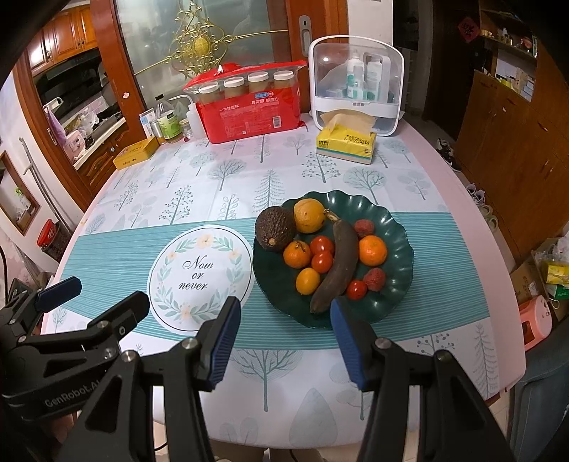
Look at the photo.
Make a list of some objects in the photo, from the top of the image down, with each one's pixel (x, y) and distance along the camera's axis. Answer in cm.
- red paper cup package: [233, 102]; 47.4 cm
- green labeled bottle: [168, 123]; 59.1 cm
- yellow tissue pack: [346, 134]; 43.8 cm
- yellow box: [134, 154]; 59.2 cm
- orange fruit: [309, 216]; 31.8 cm
- dark avocado: [275, 227]; 28.7 cm
- red tomato: [319, 244]; 30.3 cm
- orange fruit: [373, 252]; 28.2 cm
- orange fruit: [297, 254]; 29.5 cm
- red tomato: [322, 262]; 27.9 cm
- dark green scalloped plate: [276, 280]; 29.7 cm
- orange fruit: [307, 280]; 27.7 cm
- brown banana: [337, 280]; 26.6 cm
- red tomato: [356, 289]; 26.6 cm

